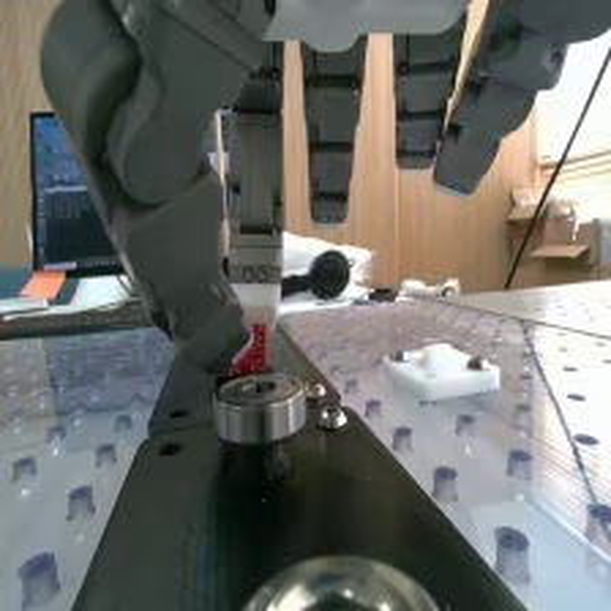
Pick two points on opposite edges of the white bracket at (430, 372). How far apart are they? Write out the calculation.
True size ≈ 4.7 cm
Opposite edges: (388, 372), (500, 372)
Size in pixels = 500 − 388 = 112 px
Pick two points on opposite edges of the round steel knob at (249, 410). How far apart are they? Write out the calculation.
True size ≈ 2.1 cm
Opposite edges: (217, 416), (303, 402)
Size in pixels = √((303 − 217)² + (416 − 402)²) = 87 px
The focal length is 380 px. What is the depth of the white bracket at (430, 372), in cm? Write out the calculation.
Depth = focal length × true size ÷ size in pixels = 380 × 4.7 ÷ 112 = 15.9 cm
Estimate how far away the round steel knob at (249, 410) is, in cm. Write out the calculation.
Depth = focal length × true size ÷ size in pixels = 380 × 2.1 ÷ 87 = 9.2 cm
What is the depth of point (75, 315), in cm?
86.8
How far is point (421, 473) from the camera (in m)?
0.106
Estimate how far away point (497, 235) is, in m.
3.101
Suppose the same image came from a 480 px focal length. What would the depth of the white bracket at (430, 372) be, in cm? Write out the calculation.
Depth = focal length × true size ÷ size in pixels = 480 × 4.7 ÷ 112 = 20.1 cm
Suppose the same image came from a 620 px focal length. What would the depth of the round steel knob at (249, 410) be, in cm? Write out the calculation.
Depth = focal length × true size ÷ size in pixels = 620 × 2.1 ÷ 87 = 15.0 cm
